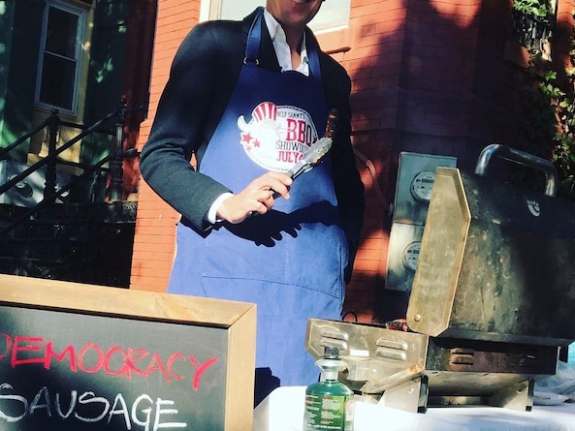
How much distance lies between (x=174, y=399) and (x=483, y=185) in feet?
3.10

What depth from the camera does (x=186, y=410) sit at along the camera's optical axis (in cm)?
203

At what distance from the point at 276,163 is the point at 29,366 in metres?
1.12

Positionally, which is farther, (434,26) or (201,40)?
(434,26)

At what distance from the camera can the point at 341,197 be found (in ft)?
9.67

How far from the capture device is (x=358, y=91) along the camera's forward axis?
21.2ft

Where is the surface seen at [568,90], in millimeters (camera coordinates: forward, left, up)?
(7215, -2388, 1063)

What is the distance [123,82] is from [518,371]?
29.0 ft

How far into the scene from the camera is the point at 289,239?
2631 millimetres

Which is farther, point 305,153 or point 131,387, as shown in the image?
point 305,153

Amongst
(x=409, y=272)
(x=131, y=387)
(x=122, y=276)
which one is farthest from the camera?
(x=122, y=276)

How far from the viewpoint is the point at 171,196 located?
2511 millimetres

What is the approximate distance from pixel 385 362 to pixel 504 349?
353 millimetres

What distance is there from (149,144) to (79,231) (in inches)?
295

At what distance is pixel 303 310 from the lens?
2.62 metres

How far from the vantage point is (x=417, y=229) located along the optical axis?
5.98 metres

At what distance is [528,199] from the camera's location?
7.55ft

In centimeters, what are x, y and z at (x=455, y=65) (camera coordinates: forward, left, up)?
(625, -124, 111)

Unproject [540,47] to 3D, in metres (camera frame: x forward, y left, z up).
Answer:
(7.06, -2.11, 1.40)

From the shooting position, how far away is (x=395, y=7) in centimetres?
631

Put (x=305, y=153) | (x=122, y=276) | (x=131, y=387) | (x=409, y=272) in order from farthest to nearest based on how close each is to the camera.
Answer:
(x=122, y=276)
(x=409, y=272)
(x=305, y=153)
(x=131, y=387)

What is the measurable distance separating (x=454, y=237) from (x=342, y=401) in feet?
1.60
